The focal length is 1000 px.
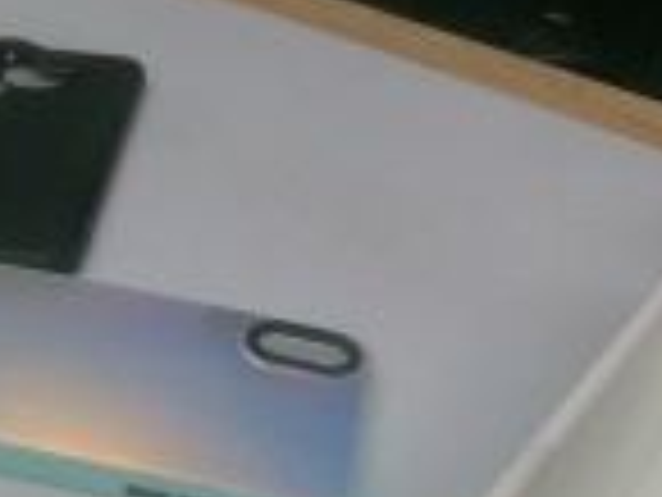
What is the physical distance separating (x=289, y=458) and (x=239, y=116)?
20.2cm

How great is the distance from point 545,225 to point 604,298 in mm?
44

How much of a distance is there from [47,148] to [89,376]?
0.121 metres

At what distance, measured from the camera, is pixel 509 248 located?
1.178ft

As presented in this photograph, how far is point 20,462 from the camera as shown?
241 mm

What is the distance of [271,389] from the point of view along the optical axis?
27.3cm

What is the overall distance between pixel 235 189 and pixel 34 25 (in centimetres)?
17.9

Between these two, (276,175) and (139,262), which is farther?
(276,175)

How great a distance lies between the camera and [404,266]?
341 millimetres

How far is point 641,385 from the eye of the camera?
0.188 meters

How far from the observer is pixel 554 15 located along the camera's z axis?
2199mm

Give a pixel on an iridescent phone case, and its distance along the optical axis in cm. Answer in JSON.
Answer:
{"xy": [116, 389], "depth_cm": 26.7}

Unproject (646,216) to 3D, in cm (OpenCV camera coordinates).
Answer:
(11.5, -1.1, 39.2)

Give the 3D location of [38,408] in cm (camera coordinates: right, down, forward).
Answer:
(-7.8, 4.3, 25.6)

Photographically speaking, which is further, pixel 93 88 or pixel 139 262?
pixel 93 88

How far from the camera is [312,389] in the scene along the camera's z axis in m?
0.273

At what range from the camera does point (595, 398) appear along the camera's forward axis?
147mm

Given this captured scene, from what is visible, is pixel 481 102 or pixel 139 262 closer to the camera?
pixel 139 262

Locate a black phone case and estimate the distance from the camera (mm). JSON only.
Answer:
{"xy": [2, 157], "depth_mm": 352}
